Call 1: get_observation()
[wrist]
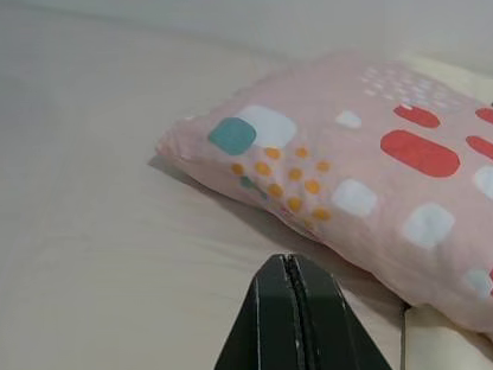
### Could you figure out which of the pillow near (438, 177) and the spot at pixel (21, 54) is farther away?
The spot at pixel (21, 54) is deeper.

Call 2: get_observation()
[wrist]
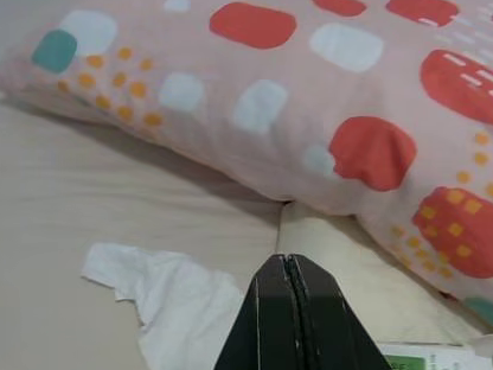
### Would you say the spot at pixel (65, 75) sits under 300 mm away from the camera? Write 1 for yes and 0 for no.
0

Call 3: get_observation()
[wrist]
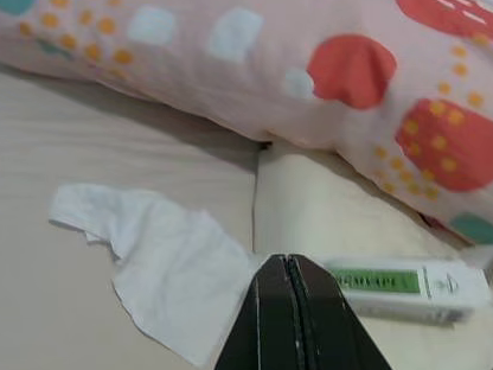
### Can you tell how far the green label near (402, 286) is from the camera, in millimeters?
Roughly 306 mm from the viewpoint.

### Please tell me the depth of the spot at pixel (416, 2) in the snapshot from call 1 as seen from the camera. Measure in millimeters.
That's 892 mm.

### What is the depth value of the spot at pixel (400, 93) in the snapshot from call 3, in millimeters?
329 mm or so.

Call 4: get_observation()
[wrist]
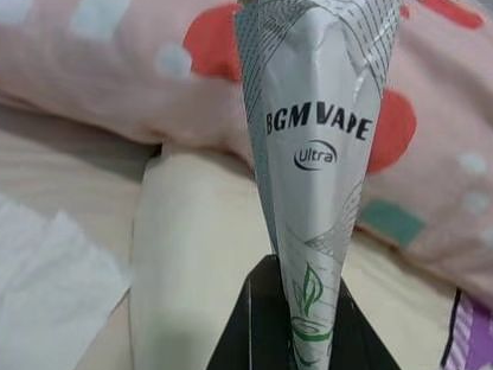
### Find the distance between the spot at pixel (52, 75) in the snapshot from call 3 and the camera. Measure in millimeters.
Approximately 489 mm.

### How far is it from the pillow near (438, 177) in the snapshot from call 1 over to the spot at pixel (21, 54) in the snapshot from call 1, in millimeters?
About 684 mm, straight-line.

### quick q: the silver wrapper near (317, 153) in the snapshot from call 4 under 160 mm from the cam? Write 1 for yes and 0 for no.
1

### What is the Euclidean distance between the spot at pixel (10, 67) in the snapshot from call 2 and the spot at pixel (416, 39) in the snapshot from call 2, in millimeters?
Roughly 382 mm in a straight line.

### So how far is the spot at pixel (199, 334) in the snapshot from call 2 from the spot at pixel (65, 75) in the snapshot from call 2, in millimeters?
Approximately 260 mm.

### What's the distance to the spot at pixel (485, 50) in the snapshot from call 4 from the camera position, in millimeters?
That's 309 mm.

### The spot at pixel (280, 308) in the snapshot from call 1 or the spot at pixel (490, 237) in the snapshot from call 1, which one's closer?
The spot at pixel (280, 308) in the snapshot from call 1.

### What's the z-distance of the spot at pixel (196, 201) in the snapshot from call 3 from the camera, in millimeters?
I'd estimate 409 mm.

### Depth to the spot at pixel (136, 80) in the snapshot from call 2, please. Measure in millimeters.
Maybe 419 mm.

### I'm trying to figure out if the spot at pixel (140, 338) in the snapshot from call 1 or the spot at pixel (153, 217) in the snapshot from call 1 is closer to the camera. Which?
That would be the spot at pixel (140, 338) in the snapshot from call 1.

